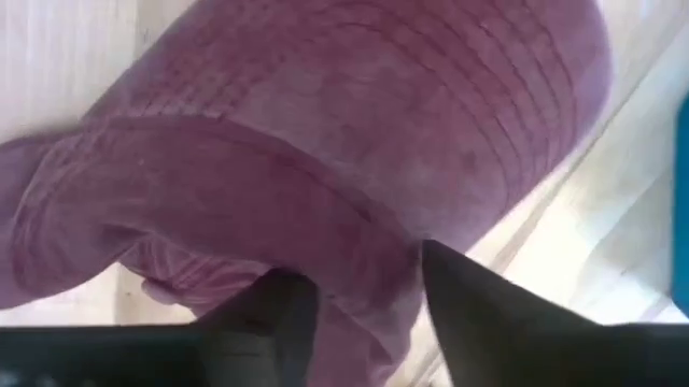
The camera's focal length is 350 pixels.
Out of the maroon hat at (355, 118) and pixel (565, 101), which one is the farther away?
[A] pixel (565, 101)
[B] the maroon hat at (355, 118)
[A]
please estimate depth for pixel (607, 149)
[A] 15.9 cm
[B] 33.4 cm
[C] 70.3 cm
[A]
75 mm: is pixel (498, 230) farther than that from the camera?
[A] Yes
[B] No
[A]
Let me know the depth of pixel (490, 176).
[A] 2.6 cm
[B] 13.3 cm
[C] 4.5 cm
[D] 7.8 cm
[B]
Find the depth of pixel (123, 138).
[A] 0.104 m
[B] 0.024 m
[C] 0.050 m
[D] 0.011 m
[A]
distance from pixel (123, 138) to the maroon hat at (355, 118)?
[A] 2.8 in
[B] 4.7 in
[A]
